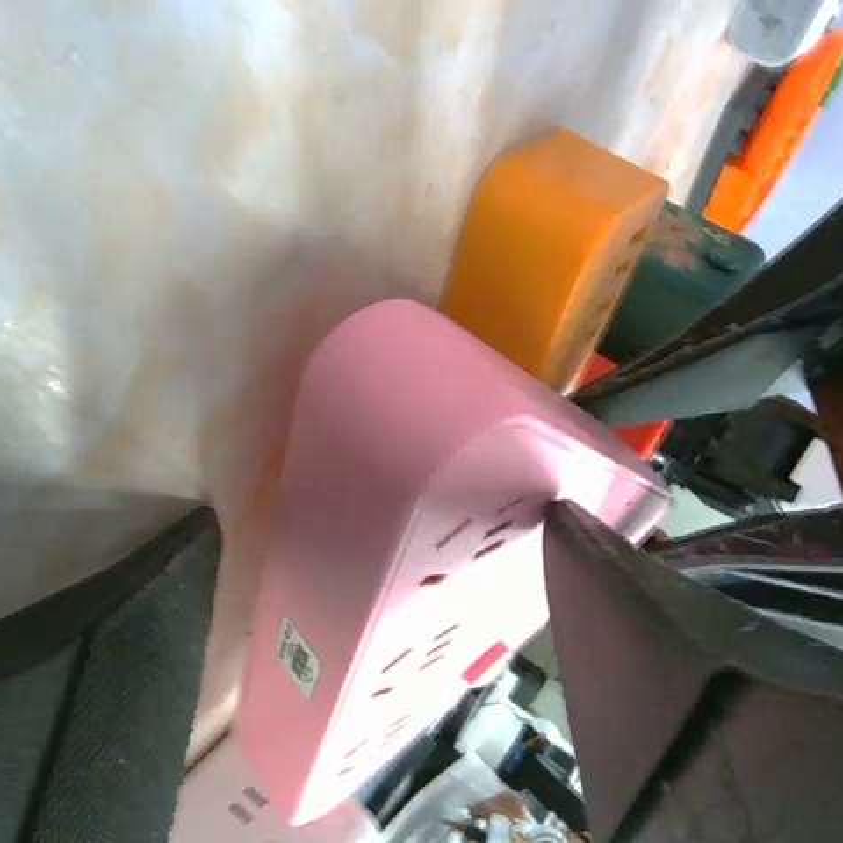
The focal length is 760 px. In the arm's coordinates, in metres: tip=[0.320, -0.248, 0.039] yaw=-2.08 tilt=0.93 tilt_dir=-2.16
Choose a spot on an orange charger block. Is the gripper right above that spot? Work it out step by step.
Orange charger block: at (568, 202)
Going straight down, the gripper lands at: (381, 520)
Gap right in the picture ≈ 0.073 m
Gap up in the picture ≈ 0.028 m
Picture right, in the arm's axes = (cos(yaw), sin(yaw)) = (cos(-2.08), sin(-2.08)) = (-0.487, -0.873)
Picture up, in the arm's axes = (-sin(yaw), cos(yaw)) = (0.873, -0.487)
Move = gap right × picture right + gap up × picture up = 0.073 × (-0.487, -0.873) + 0.028 × (0.873, -0.487) = (-0.011, -0.077) m
Target = tip + move = (0.320, -0.248) + (-0.011, -0.077) = (0.309, -0.325) m
Distance to move = √((-0.011)² + (-0.077)²) = 0.078 m
Lined up (within 0.02 m)? 0.078 ≥ 0.02, so no
